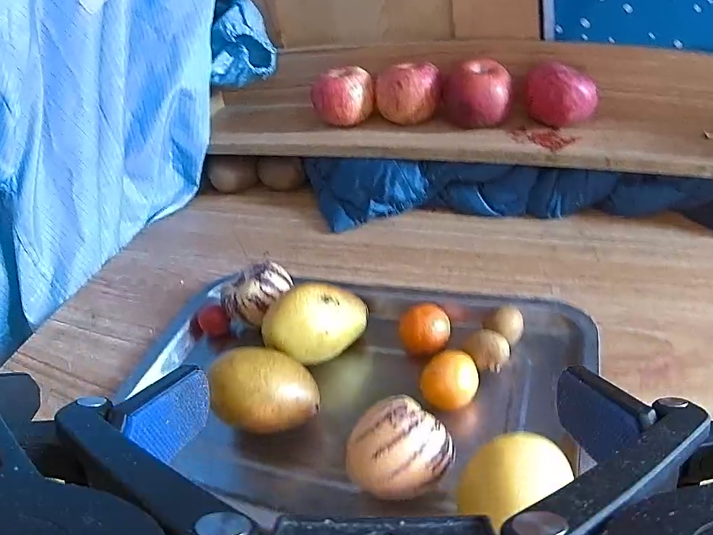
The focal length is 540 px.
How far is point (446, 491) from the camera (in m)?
0.263
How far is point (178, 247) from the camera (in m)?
0.504
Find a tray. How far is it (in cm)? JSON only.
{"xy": [294, 471], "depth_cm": 28.4}
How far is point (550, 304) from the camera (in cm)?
35.8
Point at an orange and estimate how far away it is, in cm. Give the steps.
Location: (450, 379)
Endpoints: (425, 397), (475, 364)
Apparent size = sqrt((475 - 425)**2 + (397 - 364)**2) = 60 px
True size ~ 3.5 cm
Distance = focal length * true size / apparent size = 540 * 3.5 / 60 = 31.5 cm
